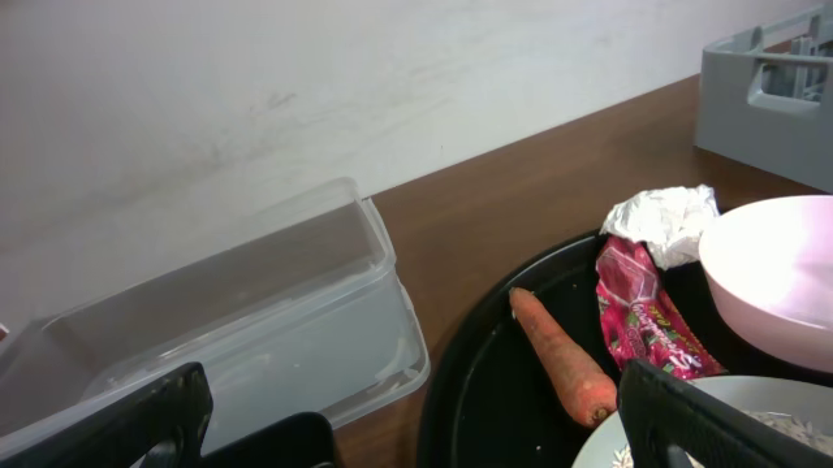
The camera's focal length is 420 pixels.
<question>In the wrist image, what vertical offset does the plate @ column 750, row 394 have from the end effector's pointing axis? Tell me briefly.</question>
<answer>Jog 9.4 centimetres down.</answer>
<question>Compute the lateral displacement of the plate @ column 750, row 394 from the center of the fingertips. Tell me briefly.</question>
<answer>Estimate: 16.9 centimetres right.</answer>
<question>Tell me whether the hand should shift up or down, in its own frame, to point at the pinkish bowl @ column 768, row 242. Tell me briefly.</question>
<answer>Move down.</answer>
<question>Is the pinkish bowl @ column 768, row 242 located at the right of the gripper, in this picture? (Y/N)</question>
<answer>Y.</answer>
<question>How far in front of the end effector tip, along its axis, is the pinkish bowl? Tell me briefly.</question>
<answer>Estimated 18.1 centimetres.</answer>
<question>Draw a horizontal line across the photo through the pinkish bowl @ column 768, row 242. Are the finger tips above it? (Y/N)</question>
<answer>N.</answer>
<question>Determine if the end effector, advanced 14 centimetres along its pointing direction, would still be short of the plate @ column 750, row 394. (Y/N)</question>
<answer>N.</answer>
